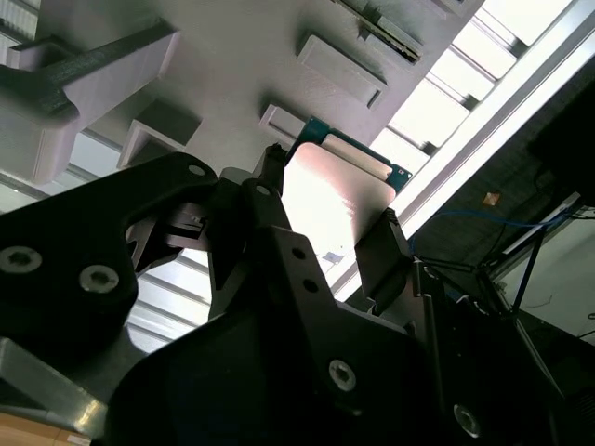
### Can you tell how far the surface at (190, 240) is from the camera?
115 mm

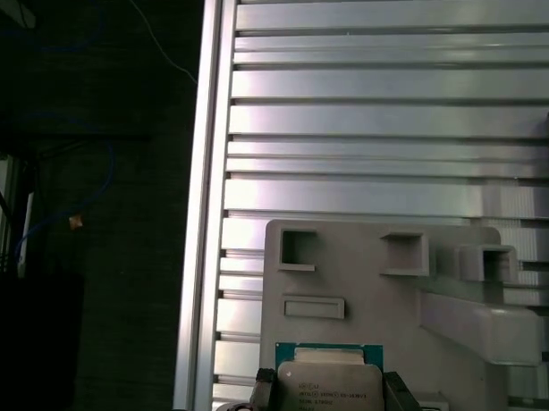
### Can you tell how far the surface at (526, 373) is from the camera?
308 mm

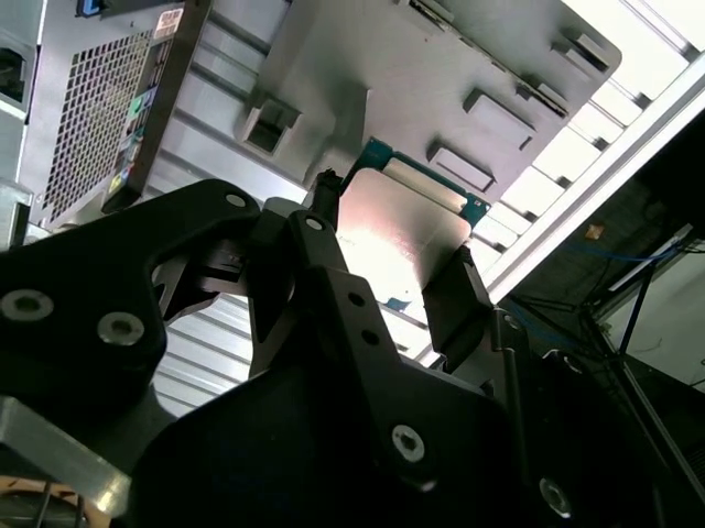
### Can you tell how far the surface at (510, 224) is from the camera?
390 mm

